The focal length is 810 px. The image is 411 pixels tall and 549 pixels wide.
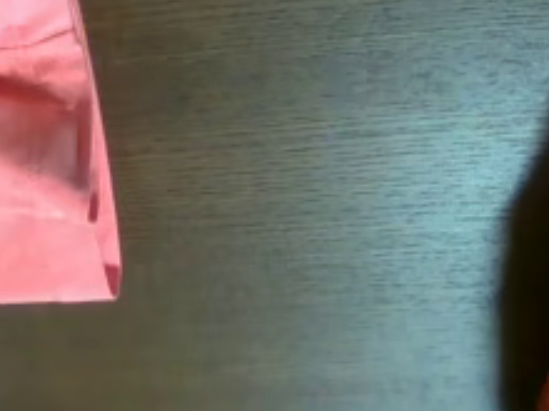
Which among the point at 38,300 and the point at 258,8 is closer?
the point at 258,8

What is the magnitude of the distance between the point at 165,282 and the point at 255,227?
40 millimetres

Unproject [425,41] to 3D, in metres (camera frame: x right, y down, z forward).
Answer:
(0.044, -0.050, 0.252)

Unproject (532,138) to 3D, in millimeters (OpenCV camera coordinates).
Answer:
(82, -22, 277)

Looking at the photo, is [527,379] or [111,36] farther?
[527,379]

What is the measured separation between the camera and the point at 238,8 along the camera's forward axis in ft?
0.78

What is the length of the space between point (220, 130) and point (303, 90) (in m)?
0.03

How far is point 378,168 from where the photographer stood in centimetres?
27.7

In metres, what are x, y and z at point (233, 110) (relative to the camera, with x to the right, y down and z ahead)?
(-0.014, -0.030, 0.258)

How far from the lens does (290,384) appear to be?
33.3cm

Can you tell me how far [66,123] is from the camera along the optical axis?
0.25 meters

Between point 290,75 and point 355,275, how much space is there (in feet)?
0.28

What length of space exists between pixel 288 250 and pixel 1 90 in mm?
115

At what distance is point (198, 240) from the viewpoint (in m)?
0.29

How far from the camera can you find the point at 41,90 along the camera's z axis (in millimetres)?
245

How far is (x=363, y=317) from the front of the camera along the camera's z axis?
316 mm

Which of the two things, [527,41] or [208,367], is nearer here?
[527,41]

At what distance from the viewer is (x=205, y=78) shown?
0.25 metres

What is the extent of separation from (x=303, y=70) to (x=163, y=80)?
43 mm

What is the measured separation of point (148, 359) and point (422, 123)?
0.14 meters

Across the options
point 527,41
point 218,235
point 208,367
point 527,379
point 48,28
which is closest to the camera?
point 48,28

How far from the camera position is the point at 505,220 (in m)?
0.29

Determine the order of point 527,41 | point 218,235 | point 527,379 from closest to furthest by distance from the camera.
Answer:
point 527,41 → point 218,235 → point 527,379
